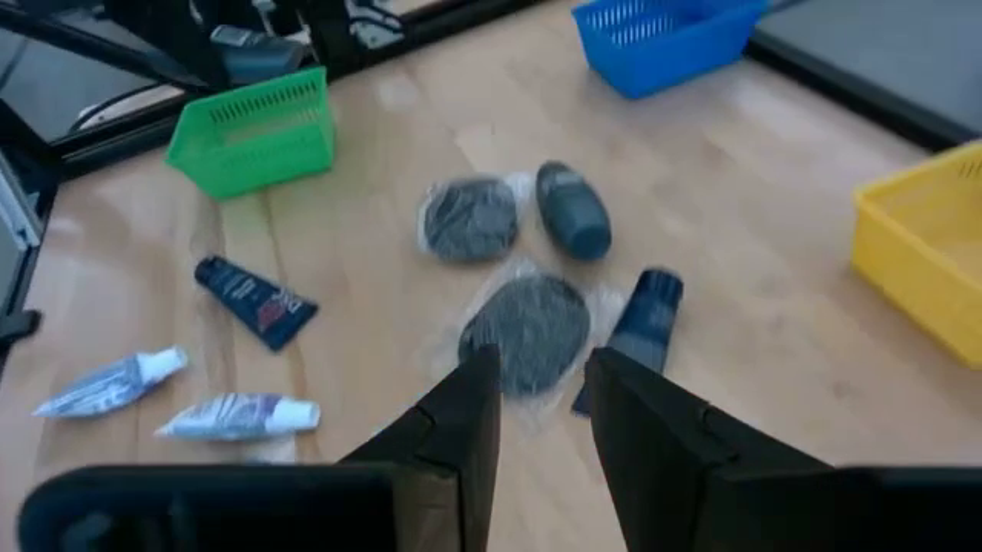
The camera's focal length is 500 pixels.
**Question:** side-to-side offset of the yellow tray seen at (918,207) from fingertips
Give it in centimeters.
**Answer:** 25.8 cm right

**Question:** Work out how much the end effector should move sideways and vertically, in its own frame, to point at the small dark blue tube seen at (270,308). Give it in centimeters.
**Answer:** 18.0 cm left, then 9.5 cm down

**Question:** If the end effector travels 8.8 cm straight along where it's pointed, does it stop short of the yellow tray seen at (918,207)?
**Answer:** yep

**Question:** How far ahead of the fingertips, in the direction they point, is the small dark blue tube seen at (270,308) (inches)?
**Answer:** 9.8 in

